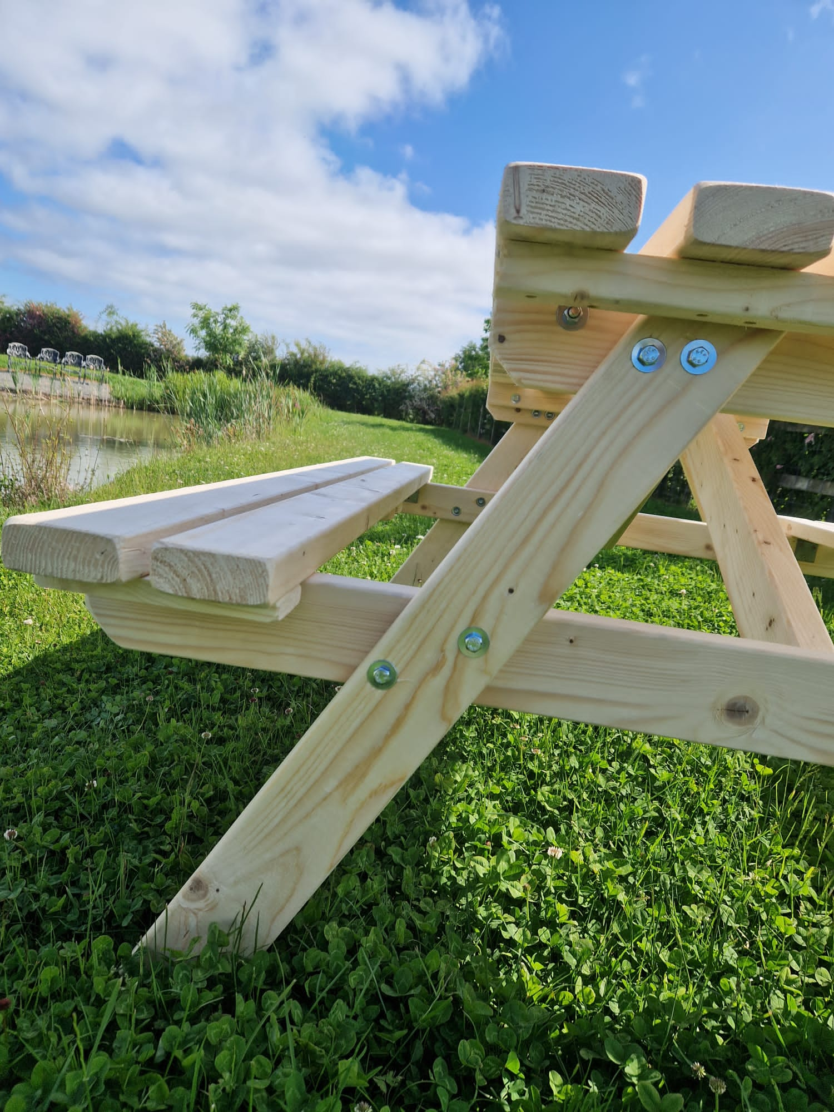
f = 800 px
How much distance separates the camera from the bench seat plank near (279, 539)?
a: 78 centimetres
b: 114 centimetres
b
